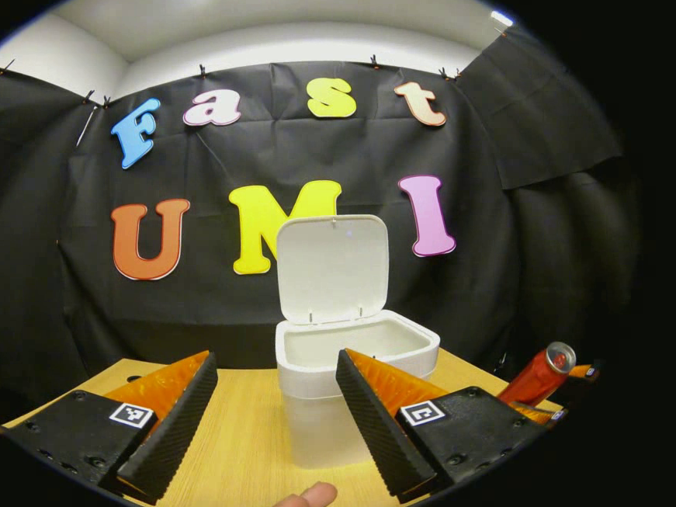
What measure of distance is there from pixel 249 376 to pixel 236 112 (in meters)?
0.98

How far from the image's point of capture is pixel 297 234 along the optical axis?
372mm

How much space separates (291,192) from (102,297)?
28.66 inches

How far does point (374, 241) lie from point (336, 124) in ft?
1.98

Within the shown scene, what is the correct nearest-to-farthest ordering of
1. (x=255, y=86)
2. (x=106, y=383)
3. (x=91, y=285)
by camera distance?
(x=106, y=383), (x=91, y=285), (x=255, y=86)

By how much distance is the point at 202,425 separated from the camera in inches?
12.83

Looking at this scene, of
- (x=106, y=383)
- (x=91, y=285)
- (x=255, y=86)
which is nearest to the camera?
(x=106, y=383)

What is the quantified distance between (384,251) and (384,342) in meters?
0.17

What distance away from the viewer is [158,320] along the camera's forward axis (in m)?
0.57

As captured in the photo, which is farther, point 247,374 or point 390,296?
point 390,296

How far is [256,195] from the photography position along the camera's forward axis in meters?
0.69

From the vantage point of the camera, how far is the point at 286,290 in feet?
1.23

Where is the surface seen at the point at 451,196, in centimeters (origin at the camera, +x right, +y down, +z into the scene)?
(40.6, -21.9, 78.7)

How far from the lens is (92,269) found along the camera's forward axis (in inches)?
19.58

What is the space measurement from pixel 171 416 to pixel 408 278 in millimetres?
762

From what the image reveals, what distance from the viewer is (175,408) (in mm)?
66

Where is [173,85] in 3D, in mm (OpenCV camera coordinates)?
(-618, -813, 631)

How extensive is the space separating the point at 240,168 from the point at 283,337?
0.61m

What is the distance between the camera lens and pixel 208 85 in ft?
2.21

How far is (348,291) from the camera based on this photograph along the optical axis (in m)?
0.40

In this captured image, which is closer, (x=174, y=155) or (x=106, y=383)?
(x=106, y=383)

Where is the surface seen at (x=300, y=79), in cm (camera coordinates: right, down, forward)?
(-9.3, -77.5, 74.7)

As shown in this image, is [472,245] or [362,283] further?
[472,245]
